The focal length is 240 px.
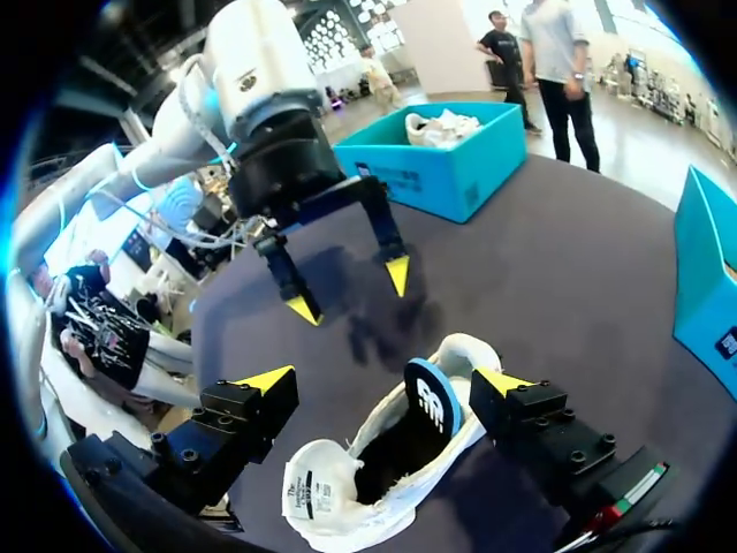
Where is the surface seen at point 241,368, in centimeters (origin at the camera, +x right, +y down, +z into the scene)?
(-27.7, 16.4, 38.9)

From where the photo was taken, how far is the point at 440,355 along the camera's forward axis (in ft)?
0.604

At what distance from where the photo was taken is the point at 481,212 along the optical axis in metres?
0.403

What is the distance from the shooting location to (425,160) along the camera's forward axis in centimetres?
34.8

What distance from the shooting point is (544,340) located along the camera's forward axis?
0.238m

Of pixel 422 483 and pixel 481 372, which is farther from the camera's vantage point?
pixel 422 483

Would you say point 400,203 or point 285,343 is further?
point 400,203

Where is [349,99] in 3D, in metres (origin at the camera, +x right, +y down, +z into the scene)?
(-1.006, -5.230, 5.409)

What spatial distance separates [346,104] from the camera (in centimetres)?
547.2

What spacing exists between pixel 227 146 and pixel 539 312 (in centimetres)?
39.9

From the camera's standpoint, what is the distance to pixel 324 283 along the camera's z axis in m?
0.440

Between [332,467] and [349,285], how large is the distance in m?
0.309

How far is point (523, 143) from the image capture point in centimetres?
42.6

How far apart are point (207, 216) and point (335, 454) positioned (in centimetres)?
258.0

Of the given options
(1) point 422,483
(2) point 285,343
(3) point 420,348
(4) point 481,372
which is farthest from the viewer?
(2) point 285,343

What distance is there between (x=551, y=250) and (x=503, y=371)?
200mm

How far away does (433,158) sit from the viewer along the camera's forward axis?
331 mm

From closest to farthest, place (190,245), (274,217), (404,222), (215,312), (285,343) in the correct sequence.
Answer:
(274,217), (285,343), (404,222), (215,312), (190,245)

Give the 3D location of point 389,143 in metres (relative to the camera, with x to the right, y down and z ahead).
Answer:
(0.015, -0.410, 0.627)

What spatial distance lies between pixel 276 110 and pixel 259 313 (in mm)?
426

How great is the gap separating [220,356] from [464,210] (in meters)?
0.582

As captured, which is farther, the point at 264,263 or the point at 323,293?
the point at 264,263

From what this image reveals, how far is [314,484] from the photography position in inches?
4.50
